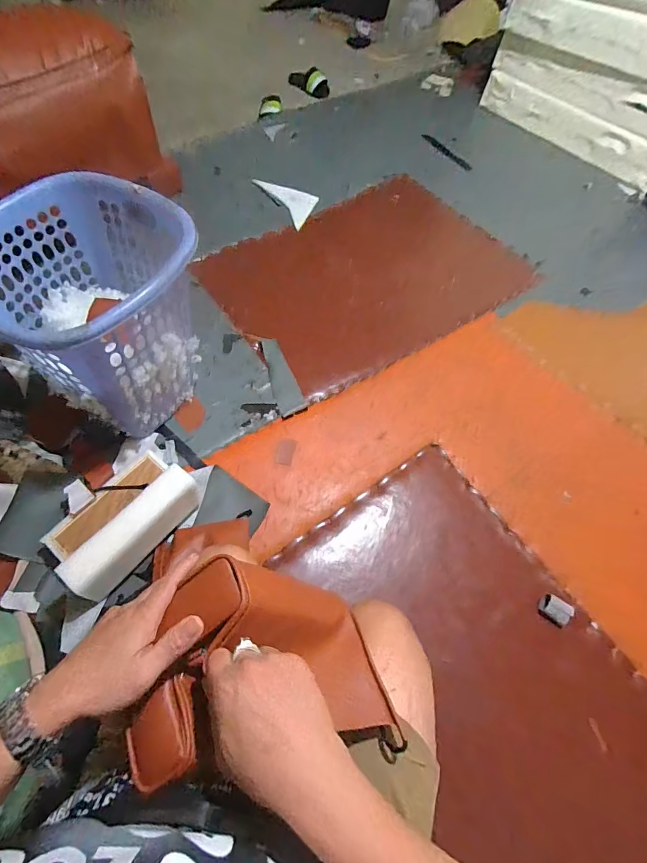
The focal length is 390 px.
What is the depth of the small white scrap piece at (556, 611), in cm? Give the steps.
Opposite edges: (540, 600), (571, 621)
Physical span ≈ 7.5 cm
Span in the image = √((571 − 540)² + (621 − 600)²) = 37 px
Depth = focal length × physical span ÷ span in the image = 390 × 7.5 ÷ 37 = 79.1 cm
